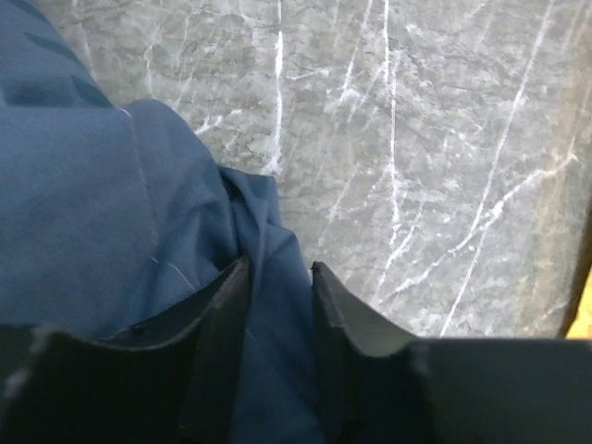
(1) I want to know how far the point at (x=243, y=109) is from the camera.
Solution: 0.261 m
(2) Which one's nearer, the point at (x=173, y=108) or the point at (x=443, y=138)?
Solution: The point at (x=173, y=108)
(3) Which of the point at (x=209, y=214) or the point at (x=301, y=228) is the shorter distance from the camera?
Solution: The point at (x=209, y=214)
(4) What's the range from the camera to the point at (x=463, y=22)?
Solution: 0.336 m
